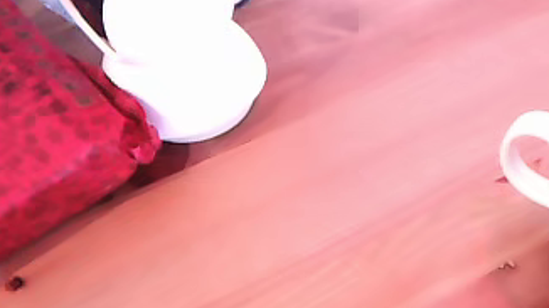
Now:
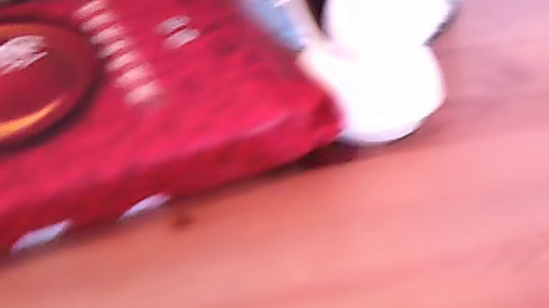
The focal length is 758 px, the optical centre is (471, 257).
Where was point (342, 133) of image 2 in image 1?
[164, 144]
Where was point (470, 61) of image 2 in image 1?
[295, 14]
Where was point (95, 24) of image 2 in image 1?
out of view
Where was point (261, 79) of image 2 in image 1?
[56, 113]
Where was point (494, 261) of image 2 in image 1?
[346, 255]
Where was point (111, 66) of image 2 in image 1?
out of view
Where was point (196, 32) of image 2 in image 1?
out of view
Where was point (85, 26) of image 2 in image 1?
out of view
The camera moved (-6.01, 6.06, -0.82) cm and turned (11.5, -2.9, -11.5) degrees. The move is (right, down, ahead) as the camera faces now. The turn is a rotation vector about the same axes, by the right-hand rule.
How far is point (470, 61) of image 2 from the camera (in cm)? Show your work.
In image 1: (295, 14)
Lens distortion: small
Without the rotation = (295, 14) rotated by (-11.5, 2.9, 11.5) degrees = (376, 150)
Shift in x = 376 - 470 = -94 px
Pixels from centre = 376 - 471 = -95 px
Depth = (focal length × move right - pixels from centre × move ahead) / shift = (758 × (-6.01) - (-95) × (-0.82)) / (-94) = (-4555.58 - 77.9) / (-94) = -4633.48 / (-94) = 49.3 cm
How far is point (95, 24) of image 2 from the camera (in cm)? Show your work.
In image 1: out of view, so can't triangulate
Estimated depth ≈ 39.9 cm
